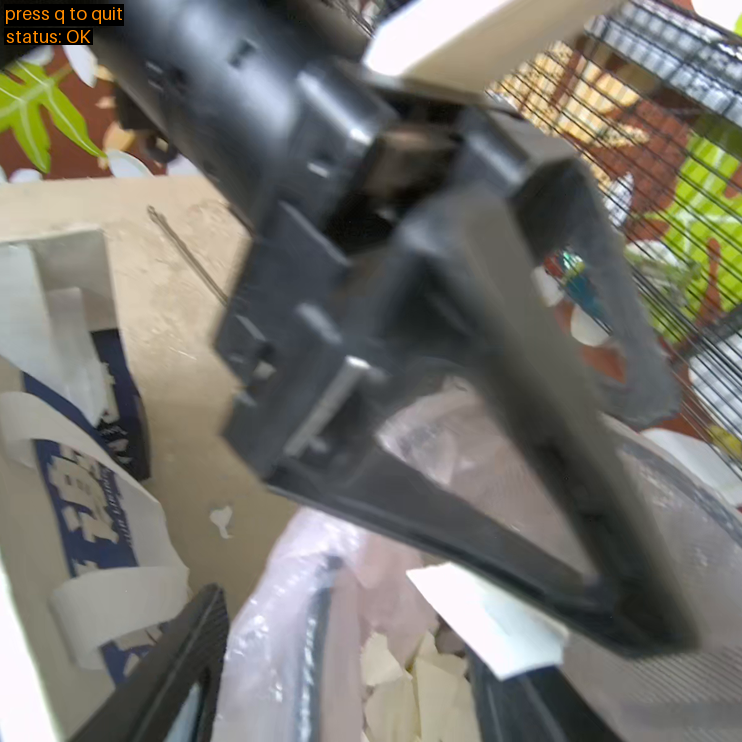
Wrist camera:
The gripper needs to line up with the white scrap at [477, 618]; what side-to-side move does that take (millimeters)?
Right 27 mm
